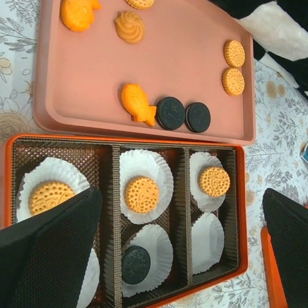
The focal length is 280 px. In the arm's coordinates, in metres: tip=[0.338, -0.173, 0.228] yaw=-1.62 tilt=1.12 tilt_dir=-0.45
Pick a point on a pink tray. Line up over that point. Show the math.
Pink tray: at (182, 70)
Where the gripper would land: (64, 187)
Gap right in the image ≈ 0.157 m
Gap up in the image ≈ 0.176 m
Image right, in the arm's axes = (cos(yaw), sin(yaw)) = (cos(-1.62), sin(-1.62)) = (-0.049, -0.999)
Image up, in the arm's axes = (-sin(yaw), cos(yaw)) = (0.999, -0.049)
Move = gap right × image right + gap up × image up = 0.157 × (-0.049, -0.999) + 0.176 × (0.999, -0.049) = (0.168, -0.165) m
Goal = tip + move = (0.338, -0.173) + (0.168, -0.165) = (0.506, -0.338) m
Length of the move = √(0.168² + (-0.165)²) = 0.235 m
Already lined up (within 0.02 m)? 0.235 ≥ 0.02, so no
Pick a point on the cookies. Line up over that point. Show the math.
Cookies: at (142, 194)
Where the gripper would land: (64, 187)
Gap right in the image ≈ 0.096 m
Gap up in the image ≈ -0.008 m
Image right, in the arm's axes = (cos(yaw), sin(yaw)) = (cos(-1.62), sin(-1.62)) = (-0.049, -0.999)
Image up, in the arm's axes = (-sin(yaw), cos(yaw)) = (0.999, -0.049)
Move = gap right × image right + gap up × image up = 0.096 × (-0.049, -0.999) + (-0.008) × (0.999, -0.049) = (-0.013, -0.096) m
Goal = tip + move = (0.338, -0.173) + (-0.013, -0.096) = (0.325, -0.269) m
Length of the move = √((-0.013)² + (-0.096)²) = 0.097 m
Already lined up (within 0.02 m)? 0.097 ≥ 0.02, so no
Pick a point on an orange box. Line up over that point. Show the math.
Orange box: at (8, 167)
Where the gripper would land: (64, 187)
Gap right in the image ≈ -0.062 m
Gap up in the image ≈ 0.018 m
Image right, in the arm's axes = (cos(yaw), sin(yaw)) = (cos(-1.62), sin(-1.62)) = (-0.049, -0.999)
Image up, in the arm's axes = (-sin(yaw), cos(yaw)) = (0.999, -0.049)
Move = gap right × image right + gap up × image up = -0.062 × (-0.049, -0.999) + 0.018 × (0.999, -0.049) = (0.021, 0.061) m
Goal = tip + move = (0.338, -0.173) + (0.021, 0.061) = (0.359, -0.112) m
Length of the move = √(0.021² + 0.061²) = 0.065 m
Already lined up (within 0.02 m)? 0.065 ≥ 0.02, so no
